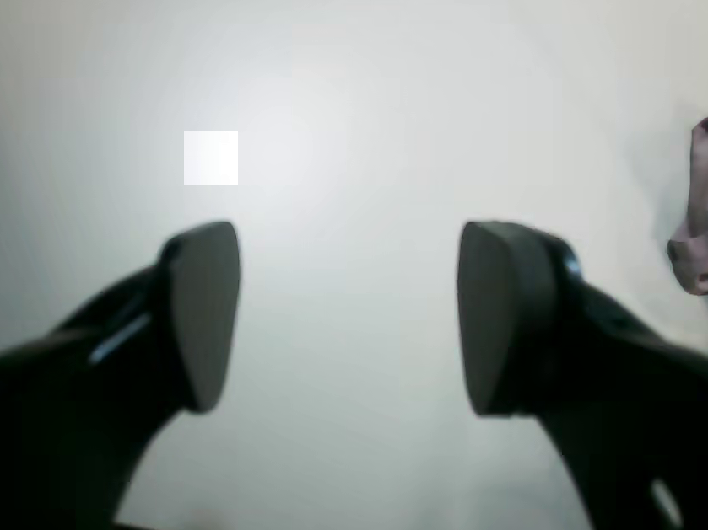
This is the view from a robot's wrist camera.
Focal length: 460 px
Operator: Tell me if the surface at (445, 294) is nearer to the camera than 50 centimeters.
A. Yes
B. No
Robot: A.
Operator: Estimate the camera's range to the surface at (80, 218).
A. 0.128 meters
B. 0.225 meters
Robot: B.
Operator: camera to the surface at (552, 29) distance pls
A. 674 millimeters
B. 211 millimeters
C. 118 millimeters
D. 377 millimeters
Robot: D.
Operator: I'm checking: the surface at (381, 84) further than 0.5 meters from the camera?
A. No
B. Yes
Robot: A.
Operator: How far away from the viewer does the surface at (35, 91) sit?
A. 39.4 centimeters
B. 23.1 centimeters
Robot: B.
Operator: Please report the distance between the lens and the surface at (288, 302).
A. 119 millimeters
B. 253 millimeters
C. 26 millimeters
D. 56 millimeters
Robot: B.
